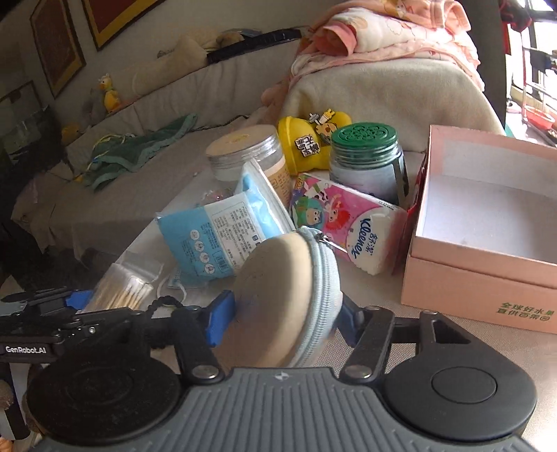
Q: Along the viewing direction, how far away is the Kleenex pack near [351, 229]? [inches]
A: approximately 7.9in
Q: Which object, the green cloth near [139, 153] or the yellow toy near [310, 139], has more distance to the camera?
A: the green cloth
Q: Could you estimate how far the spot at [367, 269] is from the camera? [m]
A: approximately 0.192m
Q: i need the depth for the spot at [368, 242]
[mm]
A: approximately 189mm
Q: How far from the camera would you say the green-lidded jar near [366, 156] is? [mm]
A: approximately 208mm
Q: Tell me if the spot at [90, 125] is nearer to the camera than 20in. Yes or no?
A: no
